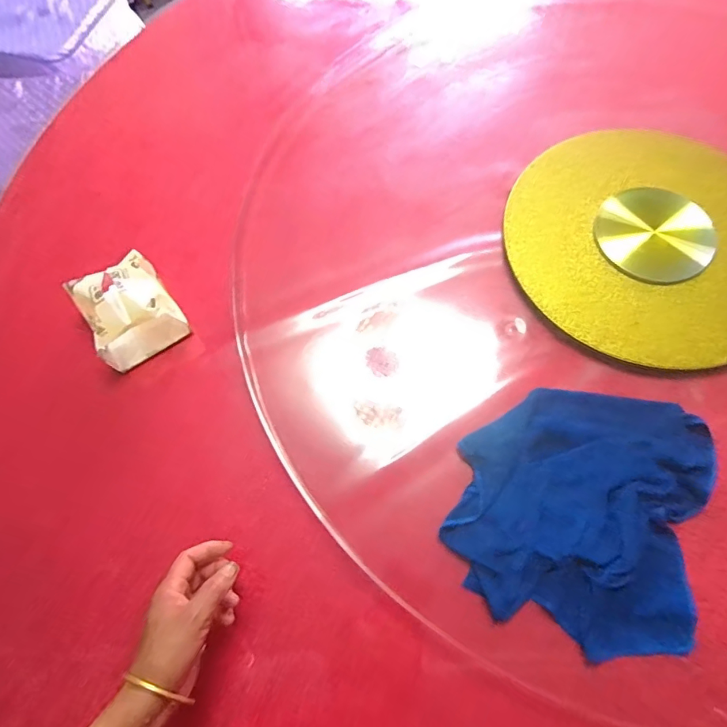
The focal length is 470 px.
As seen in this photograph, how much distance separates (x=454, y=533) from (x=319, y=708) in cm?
21.1

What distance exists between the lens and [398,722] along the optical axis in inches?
16.89

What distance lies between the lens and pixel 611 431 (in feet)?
1.629

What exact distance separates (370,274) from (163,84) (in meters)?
0.465

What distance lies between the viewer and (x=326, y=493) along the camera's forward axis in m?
0.514

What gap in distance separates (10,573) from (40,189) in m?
0.537

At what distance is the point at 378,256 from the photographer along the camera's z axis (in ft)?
2.109

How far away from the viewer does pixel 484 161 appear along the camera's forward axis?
27.06 inches

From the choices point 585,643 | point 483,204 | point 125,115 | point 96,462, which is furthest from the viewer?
point 125,115

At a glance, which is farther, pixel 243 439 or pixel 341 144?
pixel 341 144

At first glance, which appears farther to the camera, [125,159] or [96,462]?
[125,159]

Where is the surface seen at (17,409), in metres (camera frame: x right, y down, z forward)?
(-0.417, 0.058, 0.578)

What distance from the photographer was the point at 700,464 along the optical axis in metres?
0.471

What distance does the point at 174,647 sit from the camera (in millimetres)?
367

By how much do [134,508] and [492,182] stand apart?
634mm

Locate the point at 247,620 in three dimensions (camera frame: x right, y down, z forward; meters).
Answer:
(-0.117, 0.263, 0.466)

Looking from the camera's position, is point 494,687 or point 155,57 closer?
point 494,687

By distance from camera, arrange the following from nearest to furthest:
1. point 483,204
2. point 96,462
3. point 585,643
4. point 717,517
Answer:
point 585,643, point 717,517, point 96,462, point 483,204

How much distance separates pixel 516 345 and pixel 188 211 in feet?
1.604

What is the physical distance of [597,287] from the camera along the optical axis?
0.578m

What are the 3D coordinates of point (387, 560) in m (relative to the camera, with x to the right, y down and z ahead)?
(0.026, 0.209, 0.480)

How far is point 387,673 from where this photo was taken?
44.5 cm

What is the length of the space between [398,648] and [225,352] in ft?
1.288
